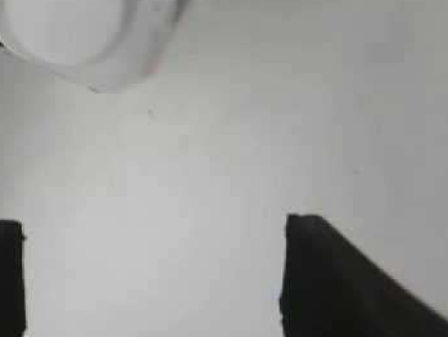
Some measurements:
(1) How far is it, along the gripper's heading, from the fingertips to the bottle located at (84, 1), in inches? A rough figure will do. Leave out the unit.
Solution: 4
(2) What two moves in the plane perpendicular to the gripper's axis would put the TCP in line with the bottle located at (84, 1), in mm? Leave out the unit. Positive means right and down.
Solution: [-20, -29]
